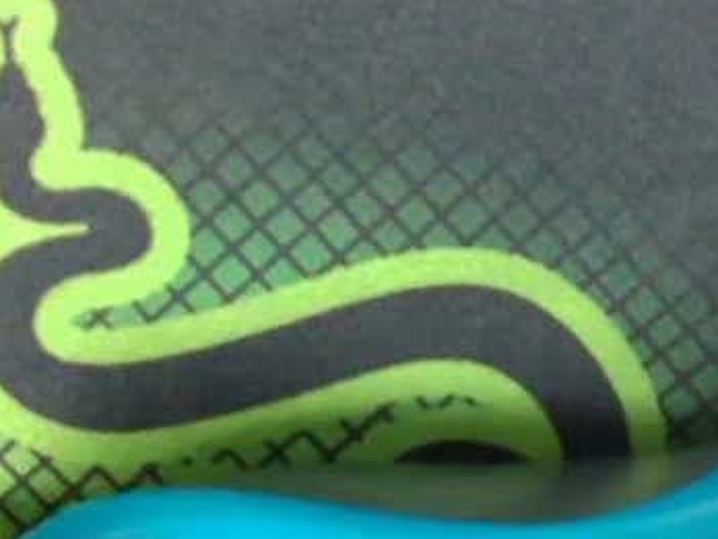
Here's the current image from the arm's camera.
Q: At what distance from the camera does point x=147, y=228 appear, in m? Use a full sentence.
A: Looking through the camera, point x=147, y=228 is about 0.127 meters away.
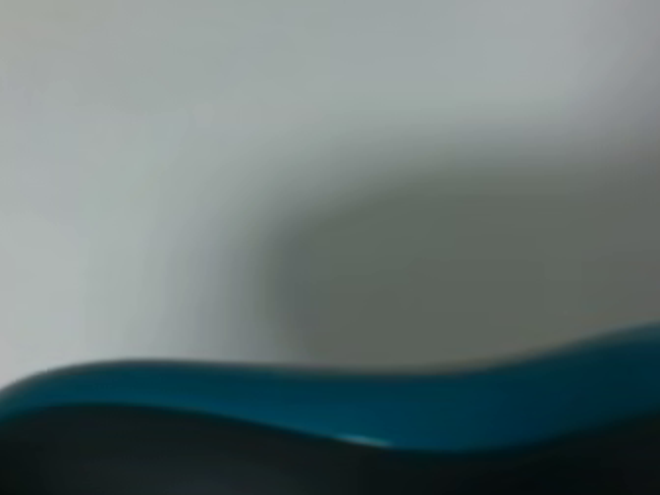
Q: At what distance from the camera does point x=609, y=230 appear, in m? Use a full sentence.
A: Looking through the camera, point x=609, y=230 is about 0.238 meters away.
